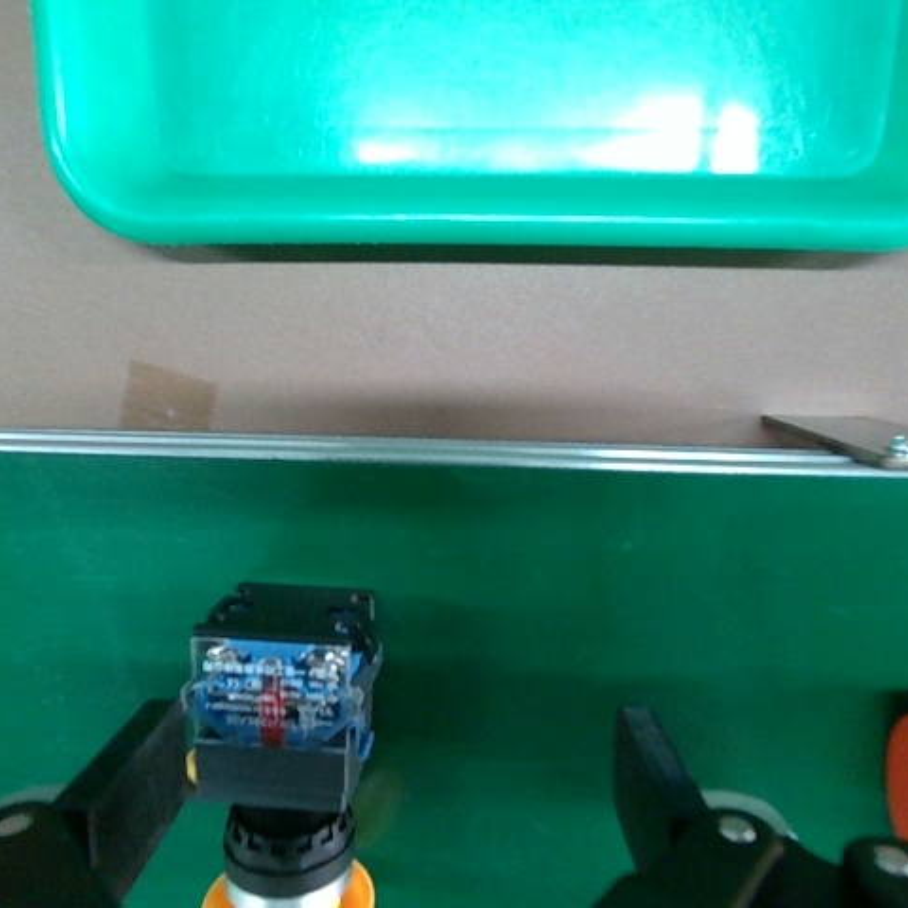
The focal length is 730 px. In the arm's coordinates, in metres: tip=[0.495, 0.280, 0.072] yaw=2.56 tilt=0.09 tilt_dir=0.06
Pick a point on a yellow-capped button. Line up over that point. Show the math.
Yellow-capped button: pixel (284, 691)
Going straight down, the gripper lands at: (412, 702)
Offset right in the image ~ -0.021 m
Offset up in the image ~ 0.017 m
Image right, in the arm's axes = (cos(yaw), sin(yaw)) = (cos(2.56), sin(2.56)) = (-0.836, 0.549)
Image up, in the arm's axes = (-sin(yaw), cos(yaw)) = (-0.549, -0.836)
Move = offset right * image right + offset up * image up = -0.021 * (-0.836, 0.549) + 0.017 * (-0.549, -0.836) = (0.008, -0.026) m
New position = tip + move = (0.495, 0.280) + (0.008, -0.026) = (0.503, 0.254) m
Length of the move = sqrt(0.008**2 + (-0.026)**2) = 0.027 m
Lined up already (within 0.02 m)? 0.027 >= 0.02, so no
